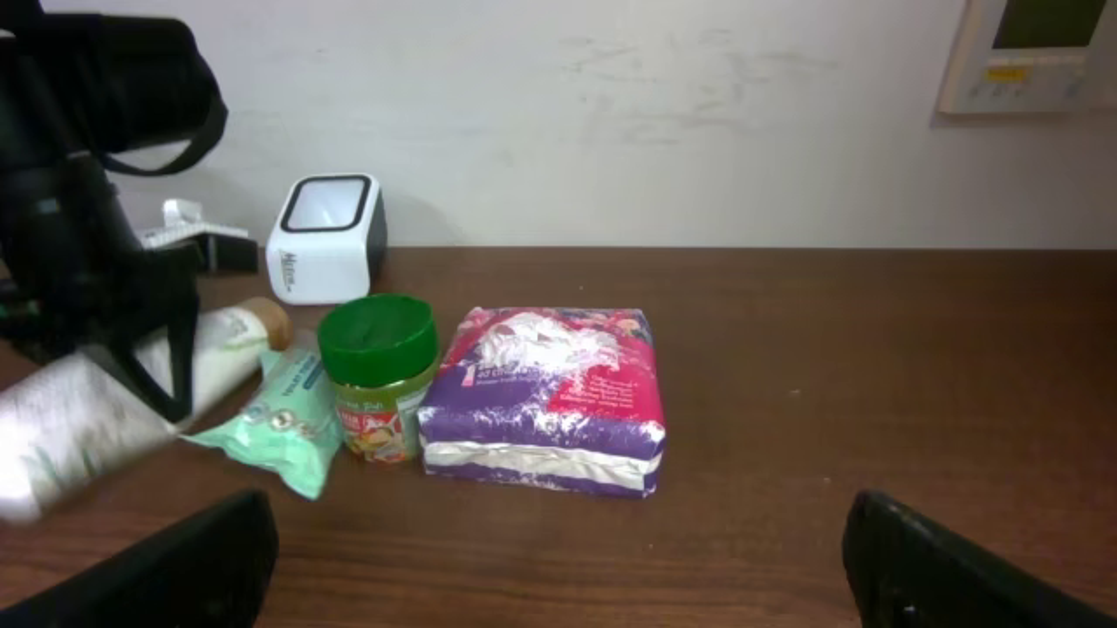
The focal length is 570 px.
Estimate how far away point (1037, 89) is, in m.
0.52
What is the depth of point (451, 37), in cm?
53.5
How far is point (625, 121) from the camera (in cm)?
56.5
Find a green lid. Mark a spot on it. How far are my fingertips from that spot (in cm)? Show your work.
Where the fingertips would meet: pixel (552, 520), depth ≈ 9.5 cm
Green lid: pixel (377, 339), depth ≈ 30.8 cm
Ahead = object depth − fingertip depth = 30.8 − 9.5 = 21.3 cm
Right of the fingertips ≈ -9.5 cm
Down from the fingertips ≈ -2.0 cm
Distance = √(ahead² + right² + down²) = √(21.3² + (-9.5)² + (-2.0)²) = 23.4 cm
